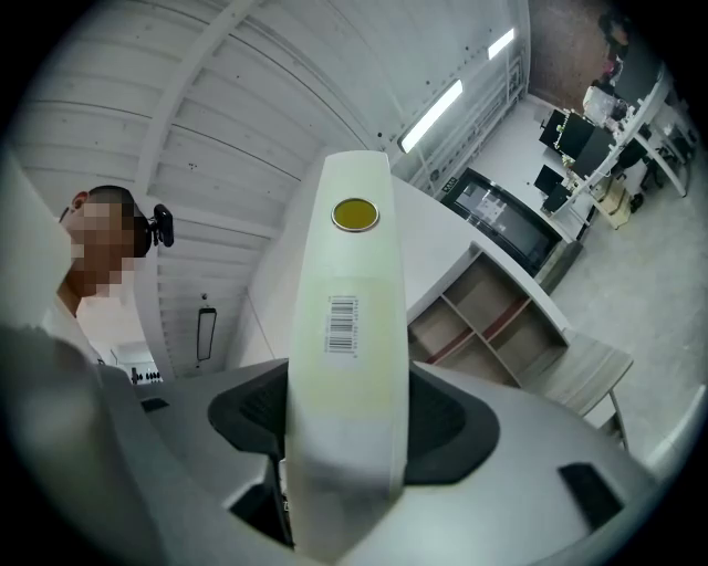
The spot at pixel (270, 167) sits 144.8 centimetres from the camera.
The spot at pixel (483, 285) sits 75.4 centimetres from the camera.
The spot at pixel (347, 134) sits 162.2 centimetres from the camera.
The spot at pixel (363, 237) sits 9.7 centimetres from the camera.
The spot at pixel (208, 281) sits 186.8 centimetres from the camera.
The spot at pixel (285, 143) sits 135.3 centimetres from the camera.
